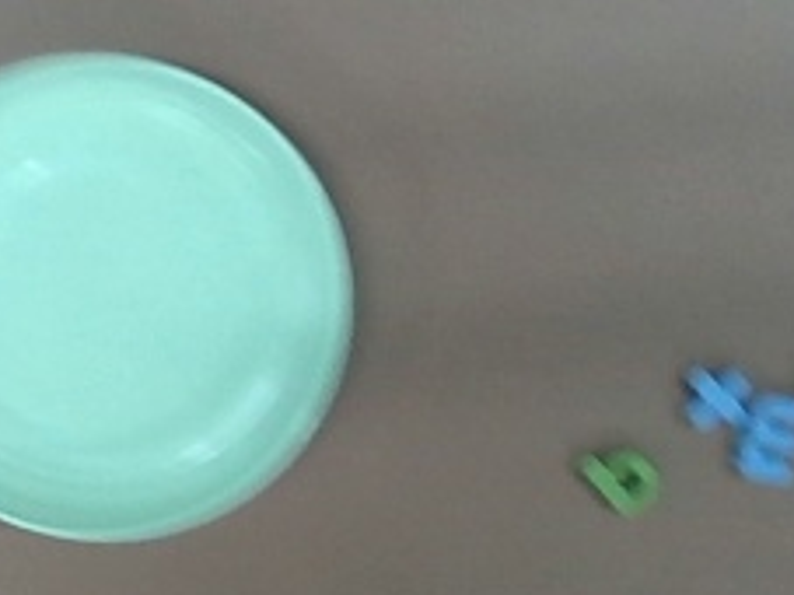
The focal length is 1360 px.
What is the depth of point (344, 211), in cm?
57.6
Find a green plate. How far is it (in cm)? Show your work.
Pixel: (99, 267)
Endpoints: (97, 54), (97, 540)
Span in pixels = 540 − 54 = 486 px
Physical span ≈ 20.2 cm
Depth = focal length × physical span ÷ span in pixels = 1360 × 20.2 ÷ 486 = 56.5 cm
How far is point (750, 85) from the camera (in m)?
0.58
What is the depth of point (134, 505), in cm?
57.8
